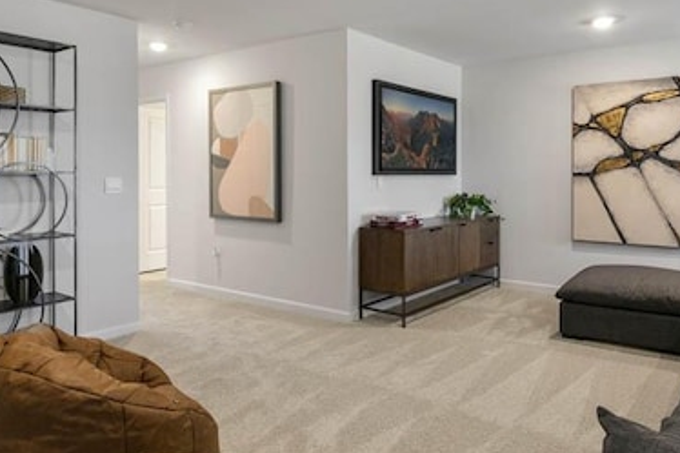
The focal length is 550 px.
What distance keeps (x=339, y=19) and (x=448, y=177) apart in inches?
87.1

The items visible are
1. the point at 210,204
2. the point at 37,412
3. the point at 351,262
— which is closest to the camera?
the point at 37,412

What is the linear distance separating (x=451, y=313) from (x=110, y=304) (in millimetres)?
2669

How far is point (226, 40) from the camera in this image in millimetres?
4793

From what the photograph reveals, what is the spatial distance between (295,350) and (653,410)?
2175mm

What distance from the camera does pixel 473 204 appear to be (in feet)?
17.7

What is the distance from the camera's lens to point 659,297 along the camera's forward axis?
3.52 m

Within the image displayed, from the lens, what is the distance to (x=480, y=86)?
5.62 meters

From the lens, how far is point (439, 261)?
467cm

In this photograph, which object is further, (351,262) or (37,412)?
(351,262)

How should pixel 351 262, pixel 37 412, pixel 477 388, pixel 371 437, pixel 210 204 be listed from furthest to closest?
pixel 210 204
pixel 351 262
pixel 477 388
pixel 371 437
pixel 37 412

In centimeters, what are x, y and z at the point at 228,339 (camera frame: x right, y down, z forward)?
(-79, 80, 414)

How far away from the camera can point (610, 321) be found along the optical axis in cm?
375

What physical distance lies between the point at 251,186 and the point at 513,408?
300cm

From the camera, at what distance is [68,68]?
3849 mm

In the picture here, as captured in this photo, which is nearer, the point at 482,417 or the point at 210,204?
the point at 482,417

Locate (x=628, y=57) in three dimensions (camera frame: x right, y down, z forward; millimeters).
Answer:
(2621, -1536, 4711)

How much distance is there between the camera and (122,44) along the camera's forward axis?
4.15m

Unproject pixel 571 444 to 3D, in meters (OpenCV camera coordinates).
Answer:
(1.03, 0.96, 2.47)

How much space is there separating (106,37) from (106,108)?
517 millimetres

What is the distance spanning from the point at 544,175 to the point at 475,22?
1.86 metres

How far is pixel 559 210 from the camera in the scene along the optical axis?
5.21 m

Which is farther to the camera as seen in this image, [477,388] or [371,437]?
[477,388]
